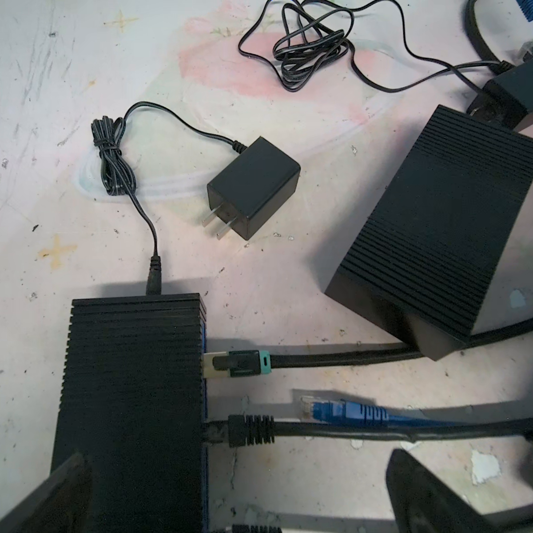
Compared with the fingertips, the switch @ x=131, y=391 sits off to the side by 5 cm left.
